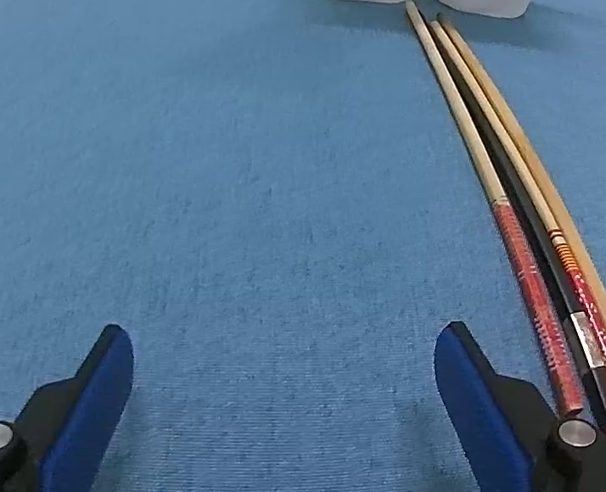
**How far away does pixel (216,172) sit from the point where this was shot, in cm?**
It's 18.5cm away.

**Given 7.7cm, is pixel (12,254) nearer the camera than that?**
No.

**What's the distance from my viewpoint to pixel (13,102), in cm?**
Roughly 20.2cm.

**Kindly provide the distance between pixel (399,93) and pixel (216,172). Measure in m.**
I'd say 0.094m.

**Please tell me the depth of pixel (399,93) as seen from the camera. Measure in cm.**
Roughly 22.4cm.

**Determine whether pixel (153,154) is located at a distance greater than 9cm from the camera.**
Yes.

